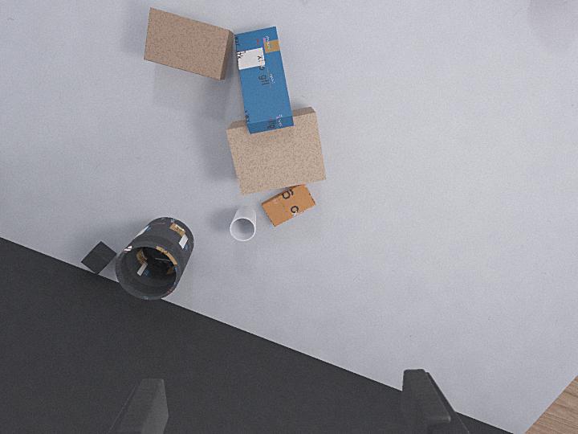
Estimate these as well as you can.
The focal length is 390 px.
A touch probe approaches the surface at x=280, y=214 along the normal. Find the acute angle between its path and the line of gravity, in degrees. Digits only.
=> 0
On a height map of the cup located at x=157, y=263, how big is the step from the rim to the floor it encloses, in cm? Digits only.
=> 8.6
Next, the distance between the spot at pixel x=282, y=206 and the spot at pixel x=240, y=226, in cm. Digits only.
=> 6.2
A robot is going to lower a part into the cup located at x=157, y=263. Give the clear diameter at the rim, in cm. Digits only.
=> 6.6
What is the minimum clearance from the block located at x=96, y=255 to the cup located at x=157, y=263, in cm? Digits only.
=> 3.8
